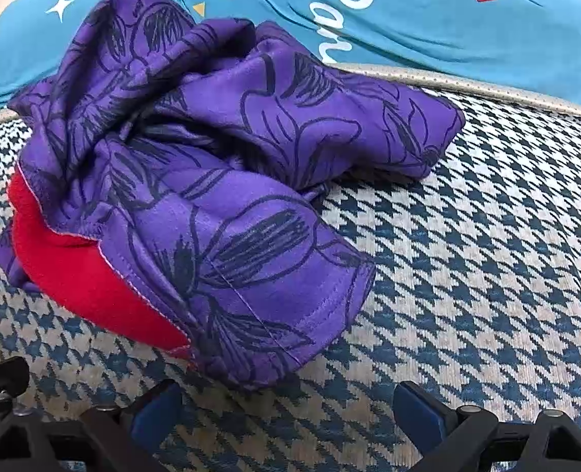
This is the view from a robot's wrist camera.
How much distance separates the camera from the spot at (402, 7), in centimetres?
36.5 cm

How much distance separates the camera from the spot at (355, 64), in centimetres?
39.6 cm

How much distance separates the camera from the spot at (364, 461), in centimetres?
15.1 cm

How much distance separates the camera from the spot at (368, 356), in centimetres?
18.9 cm

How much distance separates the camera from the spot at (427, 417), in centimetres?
9.6 cm

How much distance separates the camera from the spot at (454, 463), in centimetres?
6.0 cm

